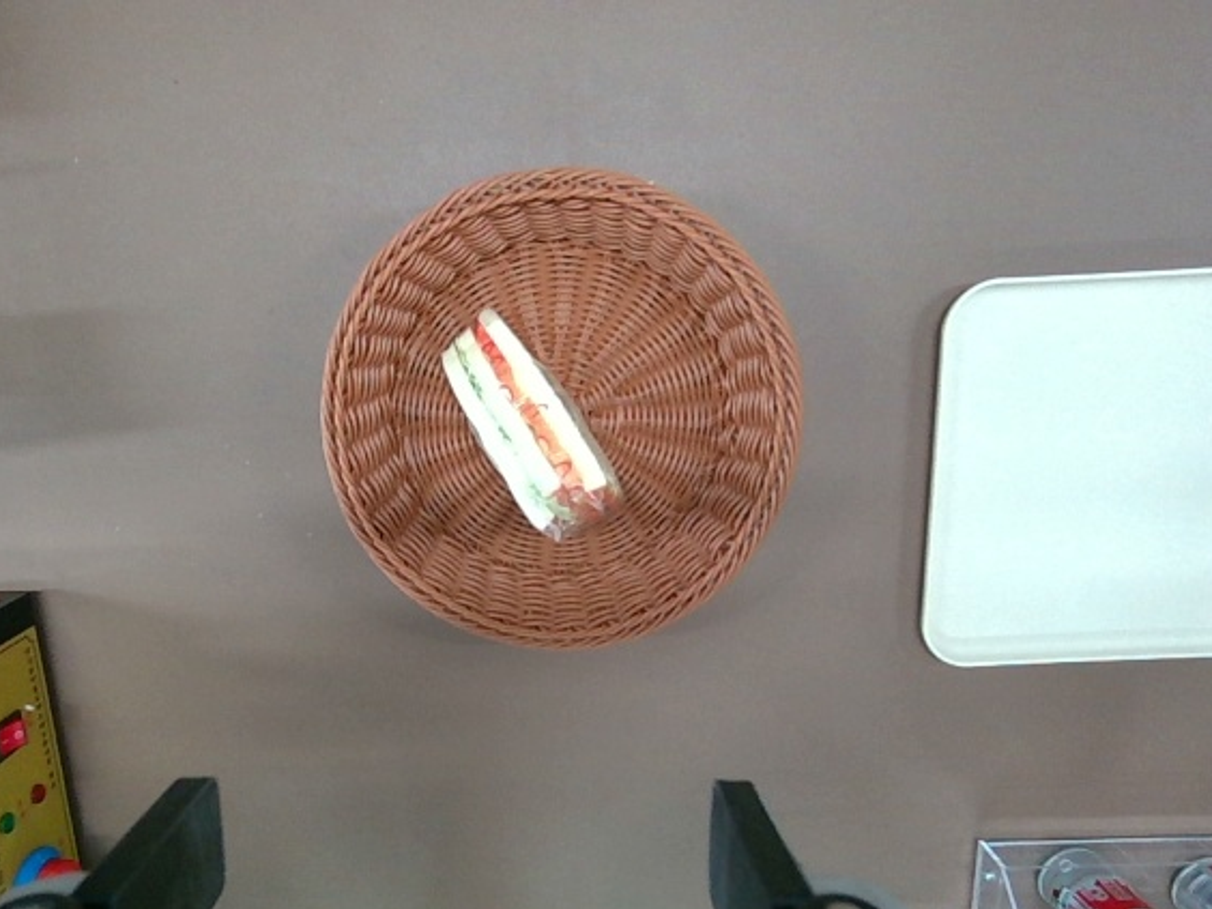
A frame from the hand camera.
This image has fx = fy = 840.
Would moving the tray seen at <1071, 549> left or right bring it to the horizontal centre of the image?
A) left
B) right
A

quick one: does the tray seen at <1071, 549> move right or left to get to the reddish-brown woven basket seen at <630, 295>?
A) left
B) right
A

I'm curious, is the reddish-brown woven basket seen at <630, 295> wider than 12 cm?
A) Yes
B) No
A

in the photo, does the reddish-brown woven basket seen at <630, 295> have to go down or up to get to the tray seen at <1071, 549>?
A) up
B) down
B

